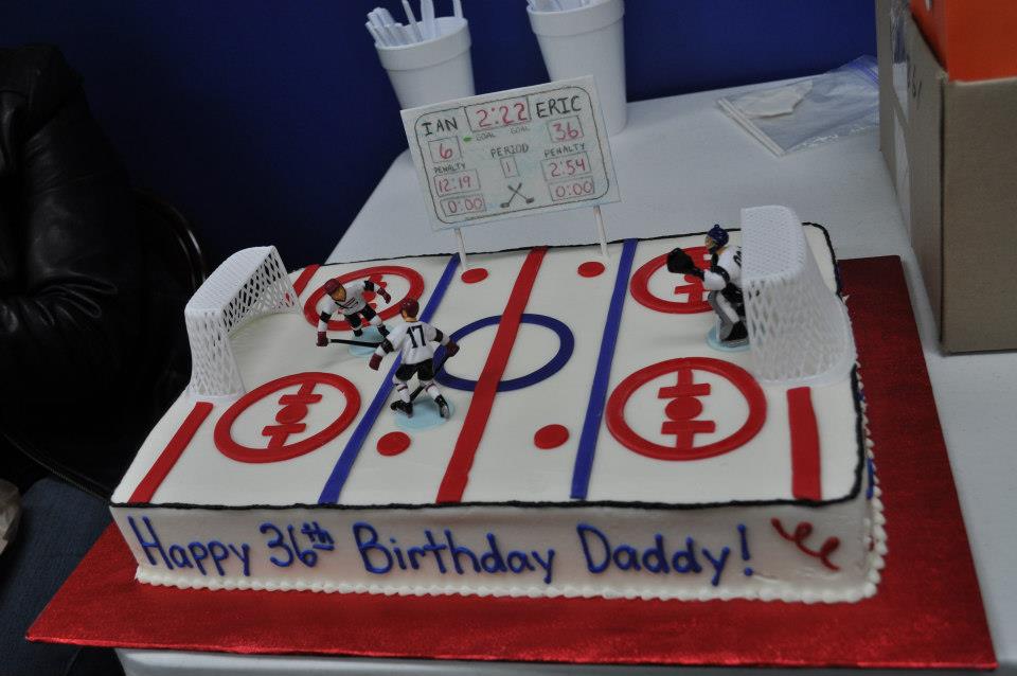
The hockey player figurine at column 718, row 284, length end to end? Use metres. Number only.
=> 0.070
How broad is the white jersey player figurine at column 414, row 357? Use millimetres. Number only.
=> 54
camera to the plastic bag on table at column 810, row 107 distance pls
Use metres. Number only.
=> 1.340
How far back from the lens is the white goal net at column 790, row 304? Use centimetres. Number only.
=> 84.6
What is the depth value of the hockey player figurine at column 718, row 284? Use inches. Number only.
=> 35.3
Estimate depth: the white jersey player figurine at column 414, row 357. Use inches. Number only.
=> 35.5
